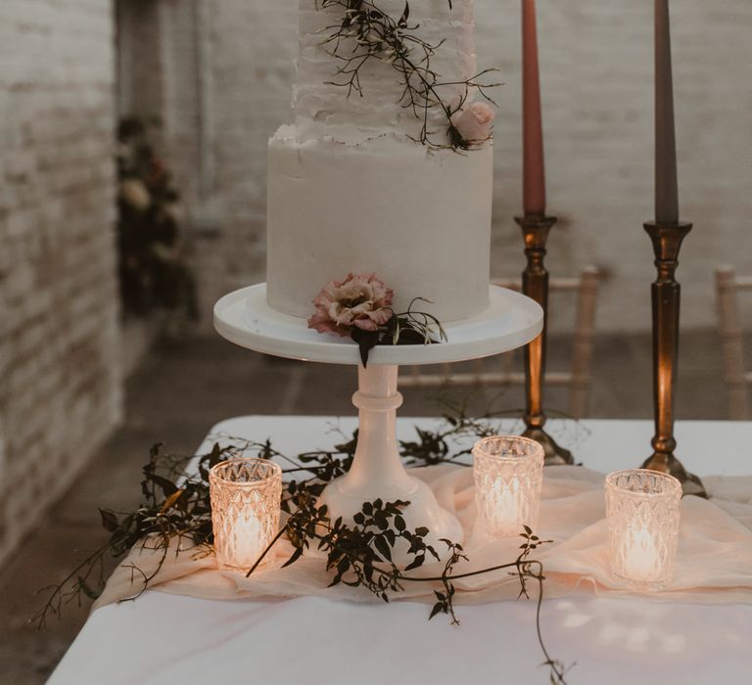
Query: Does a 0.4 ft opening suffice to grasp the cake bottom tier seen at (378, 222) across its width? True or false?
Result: false
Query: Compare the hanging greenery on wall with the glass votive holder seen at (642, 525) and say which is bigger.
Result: hanging greenery on wall
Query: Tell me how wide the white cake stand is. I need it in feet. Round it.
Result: 1
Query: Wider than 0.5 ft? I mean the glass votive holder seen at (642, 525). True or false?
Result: false
